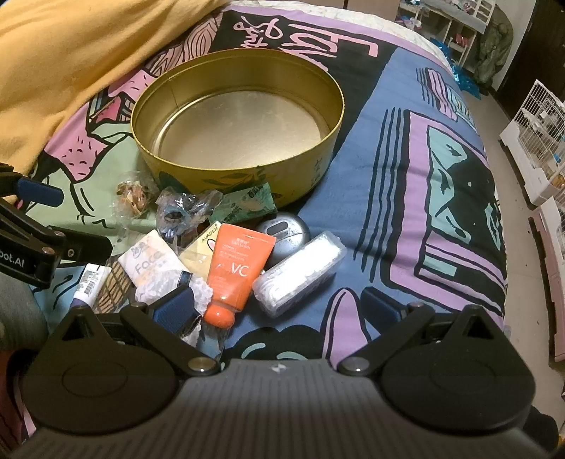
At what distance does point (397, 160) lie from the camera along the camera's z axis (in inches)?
13.58

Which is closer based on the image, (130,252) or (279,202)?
(130,252)

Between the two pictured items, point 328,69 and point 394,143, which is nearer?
point 394,143

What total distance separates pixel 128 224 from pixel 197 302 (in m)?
0.145

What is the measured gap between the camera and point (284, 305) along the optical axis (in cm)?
21.7

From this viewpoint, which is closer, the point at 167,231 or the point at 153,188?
the point at 167,231

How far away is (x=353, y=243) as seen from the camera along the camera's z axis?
11.13 inches

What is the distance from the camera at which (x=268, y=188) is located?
253 millimetres

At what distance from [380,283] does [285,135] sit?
0.792 feet

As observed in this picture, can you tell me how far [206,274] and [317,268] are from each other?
102mm

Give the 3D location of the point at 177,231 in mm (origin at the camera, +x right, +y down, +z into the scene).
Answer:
(-103, 7, 252)

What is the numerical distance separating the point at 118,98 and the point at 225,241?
387 millimetres

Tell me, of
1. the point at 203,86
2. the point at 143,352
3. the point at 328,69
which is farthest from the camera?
the point at 328,69

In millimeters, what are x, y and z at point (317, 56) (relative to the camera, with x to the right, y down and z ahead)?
(84, -369, 488)

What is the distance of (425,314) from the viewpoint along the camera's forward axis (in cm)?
7.7

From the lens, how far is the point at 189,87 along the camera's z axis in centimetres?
38.3

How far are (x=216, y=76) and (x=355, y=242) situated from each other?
350mm

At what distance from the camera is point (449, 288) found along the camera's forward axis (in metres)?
0.260

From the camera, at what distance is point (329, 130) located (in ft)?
1.202

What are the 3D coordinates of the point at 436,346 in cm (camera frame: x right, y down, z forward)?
(4.2, 3.2, 5.5)

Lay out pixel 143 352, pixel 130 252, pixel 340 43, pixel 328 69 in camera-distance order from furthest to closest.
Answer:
1. pixel 340 43
2. pixel 328 69
3. pixel 130 252
4. pixel 143 352

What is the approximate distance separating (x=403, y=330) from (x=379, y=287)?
20.5 cm

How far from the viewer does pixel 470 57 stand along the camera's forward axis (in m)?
1.699
